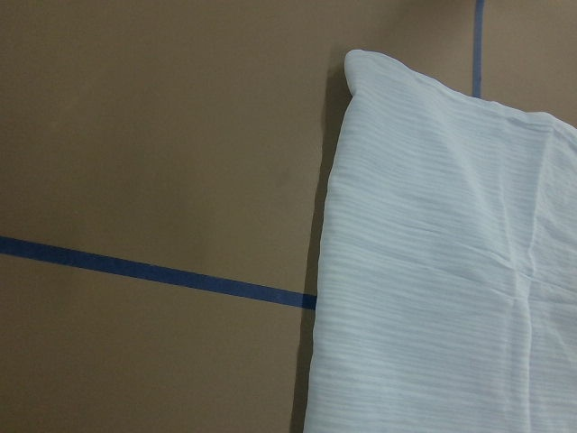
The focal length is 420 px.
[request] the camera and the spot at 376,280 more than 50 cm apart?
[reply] No
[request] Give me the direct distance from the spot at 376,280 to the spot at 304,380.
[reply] Around 8.5 cm
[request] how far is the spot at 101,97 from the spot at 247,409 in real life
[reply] Around 22.2 cm
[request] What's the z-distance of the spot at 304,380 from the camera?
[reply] Around 27.8 cm
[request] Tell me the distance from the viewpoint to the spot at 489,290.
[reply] Around 33.0 cm
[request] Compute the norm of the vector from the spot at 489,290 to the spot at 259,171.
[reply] Around 20.3 cm
